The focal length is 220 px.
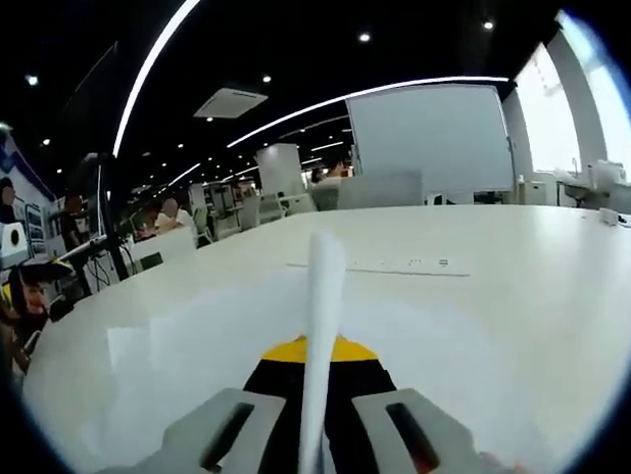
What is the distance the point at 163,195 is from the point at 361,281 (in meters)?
6.207

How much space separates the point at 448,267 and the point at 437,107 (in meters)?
1.028

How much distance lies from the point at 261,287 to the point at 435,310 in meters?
0.231

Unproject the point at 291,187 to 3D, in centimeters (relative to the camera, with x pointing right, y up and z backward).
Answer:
(-65.8, 135.7, -578.0)

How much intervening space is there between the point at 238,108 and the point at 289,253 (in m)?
3.525

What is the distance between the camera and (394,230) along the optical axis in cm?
48.7

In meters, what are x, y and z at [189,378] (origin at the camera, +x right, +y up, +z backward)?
(-0.107, -0.118, -0.129)

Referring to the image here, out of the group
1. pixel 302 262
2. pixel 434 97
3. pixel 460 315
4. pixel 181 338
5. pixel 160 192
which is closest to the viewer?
pixel 460 315

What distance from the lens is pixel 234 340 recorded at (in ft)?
0.603

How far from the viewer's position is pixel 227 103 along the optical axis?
2.646 meters

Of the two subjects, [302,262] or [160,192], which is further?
[160,192]

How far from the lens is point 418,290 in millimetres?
220

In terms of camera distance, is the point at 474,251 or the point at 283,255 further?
the point at 283,255

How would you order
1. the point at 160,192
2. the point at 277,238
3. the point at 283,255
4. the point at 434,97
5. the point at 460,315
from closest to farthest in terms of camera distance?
1. the point at 460,315
2. the point at 283,255
3. the point at 277,238
4. the point at 434,97
5. the point at 160,192

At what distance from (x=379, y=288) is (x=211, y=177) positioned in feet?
18.151

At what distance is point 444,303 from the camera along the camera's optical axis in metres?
0.182

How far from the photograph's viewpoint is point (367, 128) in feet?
3.367

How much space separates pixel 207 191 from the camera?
470.7cm

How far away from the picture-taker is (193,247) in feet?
6.399

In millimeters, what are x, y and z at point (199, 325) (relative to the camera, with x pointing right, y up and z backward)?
(-139, -104, -214)

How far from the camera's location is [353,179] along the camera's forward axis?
104.0 centimetres

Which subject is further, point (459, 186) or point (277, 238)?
point (459, 186)

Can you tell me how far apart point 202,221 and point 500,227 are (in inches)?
111.92
